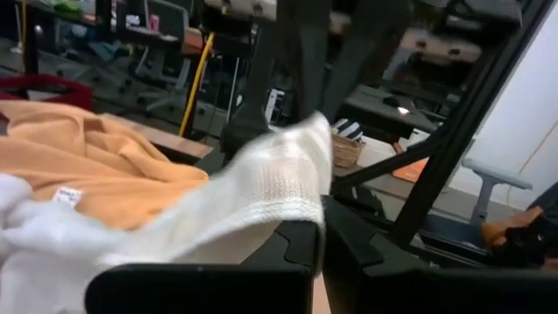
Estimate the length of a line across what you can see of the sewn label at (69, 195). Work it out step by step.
Actual size ≈ 3.3 cm
Opposite edges: (55, 191), (79, 199)
Apparent size = √((79 − 55)² + (199 − 191)²) = 25 px
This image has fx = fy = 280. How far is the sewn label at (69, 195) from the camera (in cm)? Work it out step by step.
Depth = focal length × actual size ÷ apparent size = 280 × 3.3 ÷ 25 = 37.0 cm
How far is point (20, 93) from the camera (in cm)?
187.6
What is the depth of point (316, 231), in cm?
7.6
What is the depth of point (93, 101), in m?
2.451
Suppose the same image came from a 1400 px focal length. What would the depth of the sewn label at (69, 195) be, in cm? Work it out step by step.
Depth = focal length × actual size ÷ apparent size = 1400 × 3.3 ÷ 25 = 184.8 cm
